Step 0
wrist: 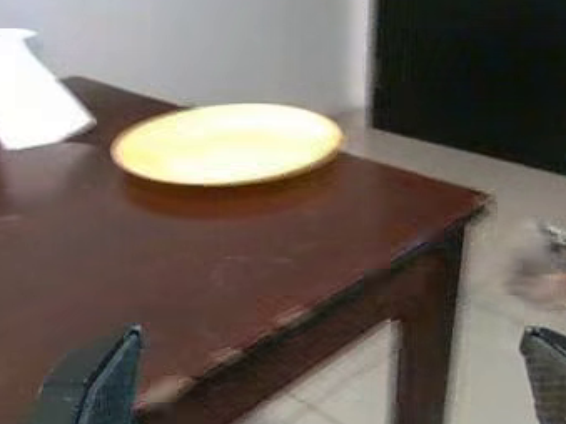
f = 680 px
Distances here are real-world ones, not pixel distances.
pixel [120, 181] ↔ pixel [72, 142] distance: 12.8 centimeters
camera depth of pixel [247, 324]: 39.5 centimeters
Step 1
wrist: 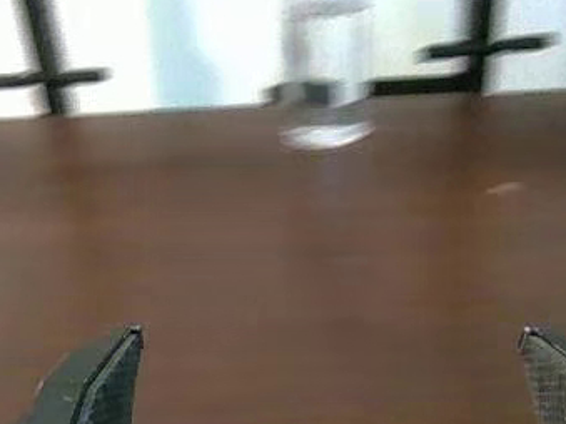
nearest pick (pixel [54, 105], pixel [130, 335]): pixel [130, 335]
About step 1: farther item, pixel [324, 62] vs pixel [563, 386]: pixel [324, 62]
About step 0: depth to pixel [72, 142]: 69.5 centimeters
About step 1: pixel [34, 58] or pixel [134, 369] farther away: pixel [34, 58]
